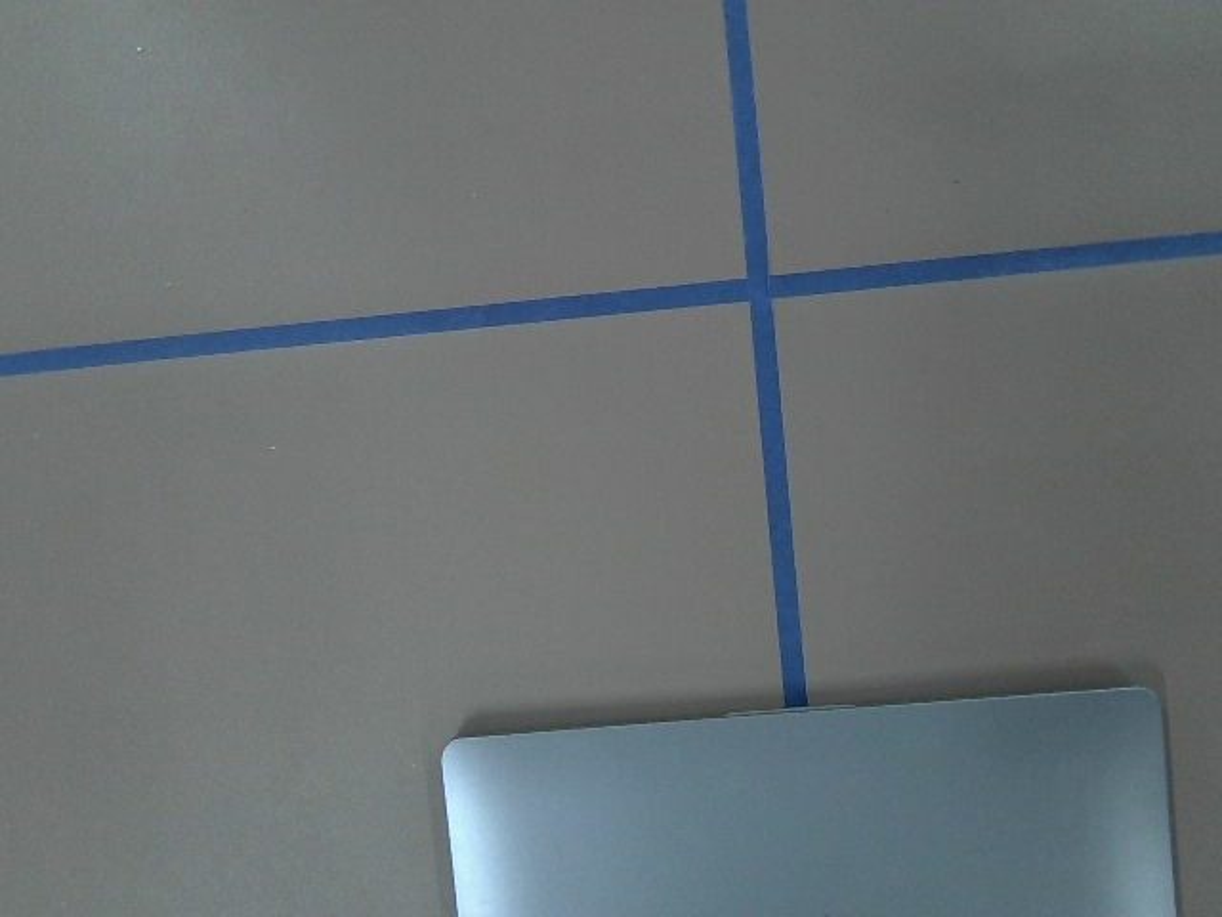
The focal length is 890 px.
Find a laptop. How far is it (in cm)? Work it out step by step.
Pixel: (999, 807)
Endpoints: (445, 802), (1167, 802)
Size in the image = 1167 - 445 = 722 px
True size ≈ 30.1 cm
Distance from the camera = focal length * true size / size in the image = 890 * 30.1 / 722 = 37.1 cm
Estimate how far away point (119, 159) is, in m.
0.40
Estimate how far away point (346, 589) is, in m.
0.40
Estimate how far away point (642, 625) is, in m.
0.39
